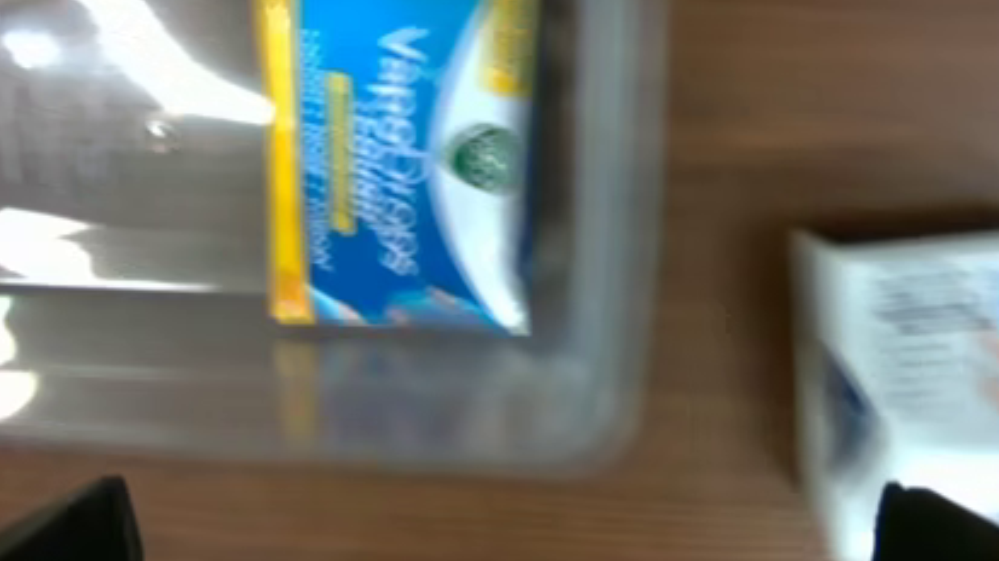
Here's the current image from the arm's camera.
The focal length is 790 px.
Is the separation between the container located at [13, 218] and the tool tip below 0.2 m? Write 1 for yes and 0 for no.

0

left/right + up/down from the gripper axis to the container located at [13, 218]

left 0.188 m and down 0.044 m

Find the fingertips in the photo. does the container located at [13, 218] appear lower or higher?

higher

